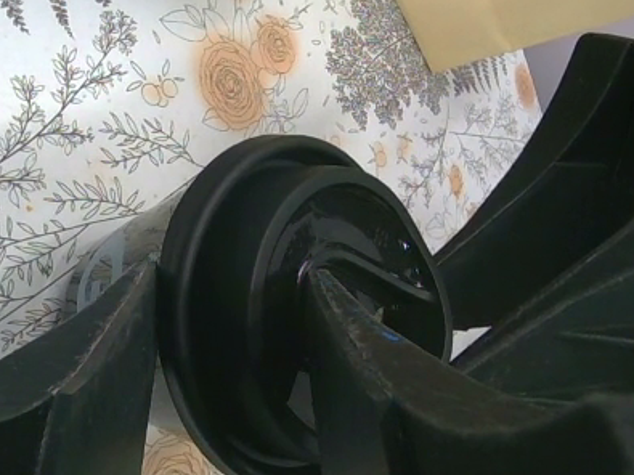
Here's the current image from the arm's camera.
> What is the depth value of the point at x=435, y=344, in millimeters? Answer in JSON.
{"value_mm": 175}
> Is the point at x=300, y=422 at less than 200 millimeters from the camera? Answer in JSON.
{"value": true}
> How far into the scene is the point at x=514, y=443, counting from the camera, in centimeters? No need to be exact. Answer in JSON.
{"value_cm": 5}
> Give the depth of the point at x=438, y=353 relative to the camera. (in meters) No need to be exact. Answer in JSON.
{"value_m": 0.18}
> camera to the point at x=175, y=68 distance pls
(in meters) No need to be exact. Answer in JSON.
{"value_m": 0.26}
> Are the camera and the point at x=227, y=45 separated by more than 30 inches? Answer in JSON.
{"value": false}
